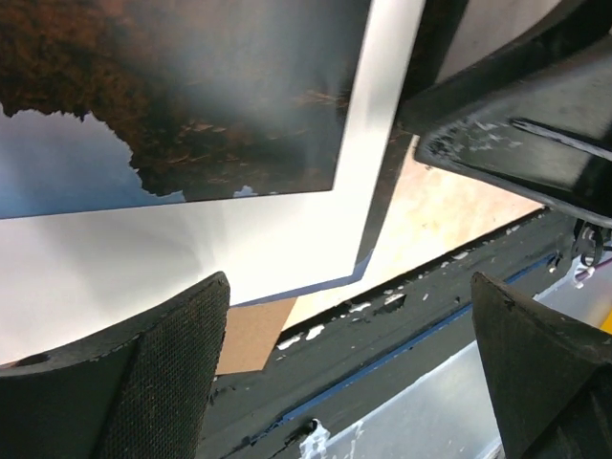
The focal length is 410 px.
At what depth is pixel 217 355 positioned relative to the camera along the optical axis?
0.139 metres

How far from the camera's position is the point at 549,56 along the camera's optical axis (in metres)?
0.161

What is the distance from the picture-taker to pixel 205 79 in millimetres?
130

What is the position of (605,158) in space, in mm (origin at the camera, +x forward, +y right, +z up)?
(136, 107, 25)

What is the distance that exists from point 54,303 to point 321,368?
0.154 meters

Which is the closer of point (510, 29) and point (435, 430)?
point (510, 29)

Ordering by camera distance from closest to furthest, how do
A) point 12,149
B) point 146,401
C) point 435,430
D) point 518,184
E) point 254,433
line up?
point 146,401 < point 12,149 < point 518,184 < point 254,433 < point 435,430

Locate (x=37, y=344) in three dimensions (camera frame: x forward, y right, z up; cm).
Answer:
(14.3, -8.7, -3.7)

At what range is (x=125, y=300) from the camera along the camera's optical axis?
0.153m

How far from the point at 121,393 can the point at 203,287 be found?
0.166 feet

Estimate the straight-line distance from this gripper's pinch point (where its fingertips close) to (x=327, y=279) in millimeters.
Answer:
63

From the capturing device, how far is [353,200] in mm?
193

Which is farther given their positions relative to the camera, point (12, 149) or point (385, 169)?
point (385, 169)

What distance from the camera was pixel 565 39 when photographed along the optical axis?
0.158 m

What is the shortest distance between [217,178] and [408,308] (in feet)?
0.582

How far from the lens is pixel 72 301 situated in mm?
143

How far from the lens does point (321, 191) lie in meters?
0.179

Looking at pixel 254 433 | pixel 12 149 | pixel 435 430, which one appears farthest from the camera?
pixel 435 430

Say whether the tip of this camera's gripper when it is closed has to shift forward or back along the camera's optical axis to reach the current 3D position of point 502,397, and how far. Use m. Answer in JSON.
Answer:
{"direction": "back", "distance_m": 0.036}

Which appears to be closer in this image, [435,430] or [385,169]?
[385,169]

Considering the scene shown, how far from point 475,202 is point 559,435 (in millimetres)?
200

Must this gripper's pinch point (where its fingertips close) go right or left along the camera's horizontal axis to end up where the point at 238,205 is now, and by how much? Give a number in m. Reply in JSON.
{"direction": "left", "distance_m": 0.041}

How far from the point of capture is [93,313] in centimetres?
14.8

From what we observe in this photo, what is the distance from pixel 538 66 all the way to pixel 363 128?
0.078m

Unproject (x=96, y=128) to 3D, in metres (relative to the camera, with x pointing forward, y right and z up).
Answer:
(0.122, -0.058, 0.028)

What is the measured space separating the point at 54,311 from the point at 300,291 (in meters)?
0.100

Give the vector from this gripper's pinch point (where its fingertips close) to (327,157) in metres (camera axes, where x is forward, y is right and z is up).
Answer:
(0.024, -0.007, 0.049)
